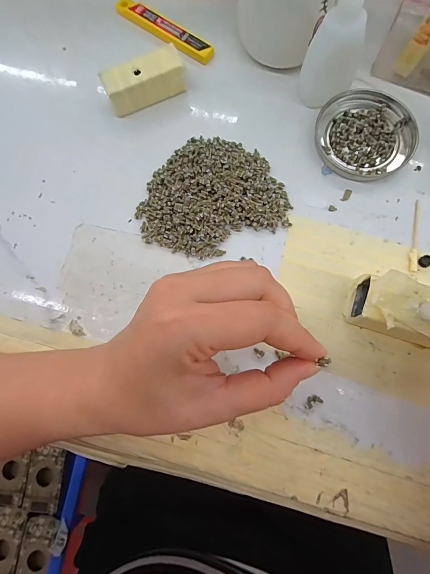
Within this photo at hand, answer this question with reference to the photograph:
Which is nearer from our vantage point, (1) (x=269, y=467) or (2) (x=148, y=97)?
(1) (x=269, y=467)

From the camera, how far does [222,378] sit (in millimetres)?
161

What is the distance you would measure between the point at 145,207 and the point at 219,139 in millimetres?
85

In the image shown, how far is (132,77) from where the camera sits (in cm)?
26.2

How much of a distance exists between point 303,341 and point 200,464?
127 mm

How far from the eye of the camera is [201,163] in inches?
10.38

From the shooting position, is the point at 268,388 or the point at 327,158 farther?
the point at 327,158

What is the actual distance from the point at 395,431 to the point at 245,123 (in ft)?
0.866

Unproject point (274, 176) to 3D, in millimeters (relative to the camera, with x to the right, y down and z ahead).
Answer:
(49, -90, 263)

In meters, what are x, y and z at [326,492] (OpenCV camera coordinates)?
(0.074, 0.135, 0.212)

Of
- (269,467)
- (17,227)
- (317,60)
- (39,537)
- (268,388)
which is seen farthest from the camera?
(39,537)

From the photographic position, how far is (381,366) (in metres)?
0.228

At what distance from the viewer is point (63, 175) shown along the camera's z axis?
275 millimetres

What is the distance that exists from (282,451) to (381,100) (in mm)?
291

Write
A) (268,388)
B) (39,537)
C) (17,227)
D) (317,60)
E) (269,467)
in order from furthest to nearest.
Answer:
(39,537) → (17,227) → (317,60) → (269,467) → (268,388)

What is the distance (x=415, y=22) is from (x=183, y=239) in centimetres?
22.9

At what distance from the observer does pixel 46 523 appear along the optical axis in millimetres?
467

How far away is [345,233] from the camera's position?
25.0 cm

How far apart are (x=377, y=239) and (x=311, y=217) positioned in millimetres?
53

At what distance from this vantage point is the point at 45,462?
0.482m

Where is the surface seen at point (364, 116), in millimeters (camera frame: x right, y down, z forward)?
(125, -142, 268)

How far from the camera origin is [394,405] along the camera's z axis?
0.221 metres

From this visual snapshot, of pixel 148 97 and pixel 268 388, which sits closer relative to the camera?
pixel 268 388
